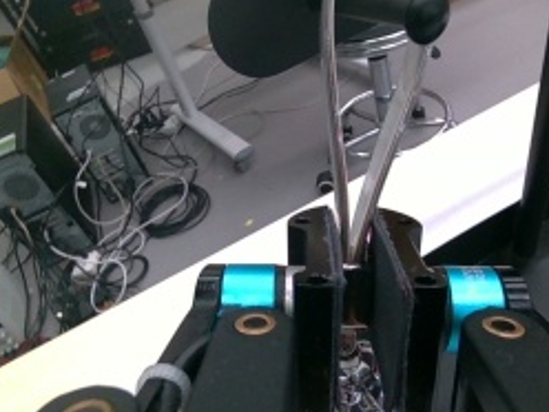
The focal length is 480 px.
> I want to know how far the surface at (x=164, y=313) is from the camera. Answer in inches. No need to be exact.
Looks like 13 inches.
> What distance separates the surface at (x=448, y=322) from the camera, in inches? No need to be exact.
Around 3 inches.
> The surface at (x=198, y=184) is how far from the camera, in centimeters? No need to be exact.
Estimated at 156 centimeters.
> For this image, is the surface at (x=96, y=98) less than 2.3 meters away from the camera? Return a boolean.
true
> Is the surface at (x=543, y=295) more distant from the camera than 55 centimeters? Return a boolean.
false
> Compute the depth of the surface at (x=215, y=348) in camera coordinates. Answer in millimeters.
I'd estimate 65 millimeters.
